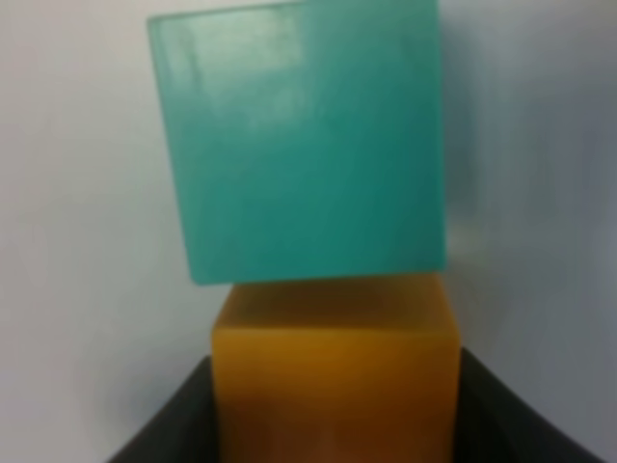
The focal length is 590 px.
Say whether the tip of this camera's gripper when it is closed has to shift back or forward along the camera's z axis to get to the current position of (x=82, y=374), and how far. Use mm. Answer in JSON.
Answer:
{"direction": "forward", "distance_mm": 23}

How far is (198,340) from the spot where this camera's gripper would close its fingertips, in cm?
3.5

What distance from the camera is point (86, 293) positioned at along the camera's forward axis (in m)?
0.14

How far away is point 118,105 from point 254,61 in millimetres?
55

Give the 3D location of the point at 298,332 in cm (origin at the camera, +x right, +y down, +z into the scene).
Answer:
(-0.2, 1.7, 10.2)

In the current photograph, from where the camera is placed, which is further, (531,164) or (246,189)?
(531,164)

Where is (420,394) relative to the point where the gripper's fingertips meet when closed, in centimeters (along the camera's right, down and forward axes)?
(1.7, -0.1, -1.6)

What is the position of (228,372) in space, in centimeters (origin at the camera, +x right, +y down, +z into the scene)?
(-1.5, 2.5, 10.5)

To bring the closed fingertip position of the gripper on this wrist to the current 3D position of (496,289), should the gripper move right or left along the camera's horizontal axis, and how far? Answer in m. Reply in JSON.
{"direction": "right", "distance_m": 0.039}

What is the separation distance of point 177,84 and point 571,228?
8.9 cm

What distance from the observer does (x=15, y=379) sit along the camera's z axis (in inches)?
5.69

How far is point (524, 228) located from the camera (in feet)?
0.42

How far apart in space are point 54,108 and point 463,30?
8.6 cm

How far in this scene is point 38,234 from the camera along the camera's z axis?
0.441 feet

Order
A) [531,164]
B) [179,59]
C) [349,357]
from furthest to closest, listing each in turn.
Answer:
[531,164]
[349,357]
[179,59]

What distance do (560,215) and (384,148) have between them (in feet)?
0.20

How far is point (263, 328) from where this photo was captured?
10.2 cm

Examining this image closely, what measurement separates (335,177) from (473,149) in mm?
49

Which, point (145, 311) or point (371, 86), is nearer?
point (371, 86)

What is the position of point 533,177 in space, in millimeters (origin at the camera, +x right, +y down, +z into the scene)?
(47, -12, 125)

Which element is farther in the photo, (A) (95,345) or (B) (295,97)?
(A) (95,345)

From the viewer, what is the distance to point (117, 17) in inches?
4.78

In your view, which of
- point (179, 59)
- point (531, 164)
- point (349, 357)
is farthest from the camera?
point (531, 164)

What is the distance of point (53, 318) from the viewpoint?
0.14 meters

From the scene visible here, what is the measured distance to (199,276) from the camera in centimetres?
9.1

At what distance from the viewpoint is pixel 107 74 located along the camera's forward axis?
124mm

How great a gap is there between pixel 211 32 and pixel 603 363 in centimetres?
11.2
